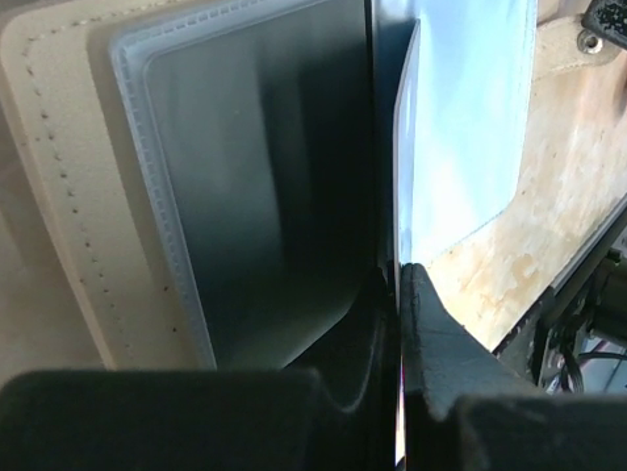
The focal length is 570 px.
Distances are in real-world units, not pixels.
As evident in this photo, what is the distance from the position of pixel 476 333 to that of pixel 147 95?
0.213 meters

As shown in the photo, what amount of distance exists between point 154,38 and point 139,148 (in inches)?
0.64

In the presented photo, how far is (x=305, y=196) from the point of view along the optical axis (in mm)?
120

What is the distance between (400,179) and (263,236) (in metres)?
0.046

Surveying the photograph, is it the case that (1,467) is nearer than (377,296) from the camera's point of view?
Yes

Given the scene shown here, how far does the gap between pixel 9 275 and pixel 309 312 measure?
0.206ft

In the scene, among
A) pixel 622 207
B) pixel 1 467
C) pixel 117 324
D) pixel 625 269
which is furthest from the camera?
pixel 622 207

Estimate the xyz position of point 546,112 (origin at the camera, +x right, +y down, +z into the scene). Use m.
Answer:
(0.101, -0.054, 0.234)

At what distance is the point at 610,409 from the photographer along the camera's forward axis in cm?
3.1

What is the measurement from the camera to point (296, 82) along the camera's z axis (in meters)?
0.107

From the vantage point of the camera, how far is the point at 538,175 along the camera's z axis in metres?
0.253

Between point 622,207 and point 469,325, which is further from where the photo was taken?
point 622,207

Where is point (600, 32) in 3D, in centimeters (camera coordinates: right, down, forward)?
(10.7, -7.6, 19.6)

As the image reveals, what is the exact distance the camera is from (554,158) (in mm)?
262

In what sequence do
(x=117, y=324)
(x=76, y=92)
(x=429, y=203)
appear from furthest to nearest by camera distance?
1. (x=429, y=203)
2. (x=117, y=324)
3. (x=76, y=92)

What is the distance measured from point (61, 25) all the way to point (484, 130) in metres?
0.129

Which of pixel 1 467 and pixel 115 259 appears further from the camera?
pixel 115 259

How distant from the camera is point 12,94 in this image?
76 millimetres

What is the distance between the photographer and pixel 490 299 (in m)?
0.260

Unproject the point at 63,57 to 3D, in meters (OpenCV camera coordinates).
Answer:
(-0.032, -0.024, 0.079)

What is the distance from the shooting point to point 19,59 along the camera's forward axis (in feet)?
0.248

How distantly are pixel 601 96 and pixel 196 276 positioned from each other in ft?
0.875

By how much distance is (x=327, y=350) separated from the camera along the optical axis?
9.1cm
